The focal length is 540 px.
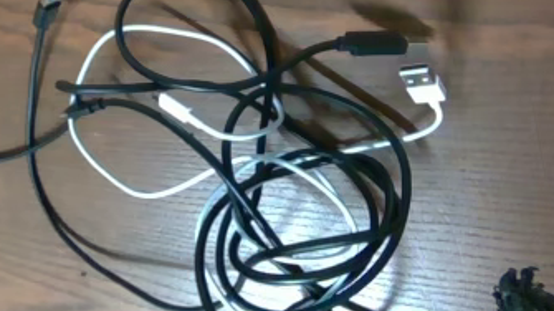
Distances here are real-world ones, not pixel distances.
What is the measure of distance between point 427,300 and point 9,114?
0.300 metres

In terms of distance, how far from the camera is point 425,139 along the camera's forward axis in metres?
0.296

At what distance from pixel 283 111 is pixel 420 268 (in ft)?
0.383

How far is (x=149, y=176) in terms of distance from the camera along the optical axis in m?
0.345

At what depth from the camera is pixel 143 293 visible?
36.8 cm

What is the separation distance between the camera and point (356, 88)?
0.298m

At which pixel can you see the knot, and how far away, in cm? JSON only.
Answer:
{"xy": [268, 78], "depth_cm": 30.1}

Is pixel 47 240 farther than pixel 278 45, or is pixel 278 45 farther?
pixel 47 240

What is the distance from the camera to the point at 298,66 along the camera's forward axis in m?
0.304

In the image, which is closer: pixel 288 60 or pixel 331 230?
pixel 288 60

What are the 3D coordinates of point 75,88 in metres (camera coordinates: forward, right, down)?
(0.314, -0.123, -0.041)

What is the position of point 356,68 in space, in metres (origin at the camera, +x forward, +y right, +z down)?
(0.295, 0.041, -0.047)

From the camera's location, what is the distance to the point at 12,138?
36.7cm

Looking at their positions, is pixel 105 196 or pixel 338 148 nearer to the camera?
pixel 338 148

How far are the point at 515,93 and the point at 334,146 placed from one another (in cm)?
9.2

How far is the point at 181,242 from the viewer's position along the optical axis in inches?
13.80

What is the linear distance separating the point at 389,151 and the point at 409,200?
0.117ft

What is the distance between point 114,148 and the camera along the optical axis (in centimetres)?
34.6
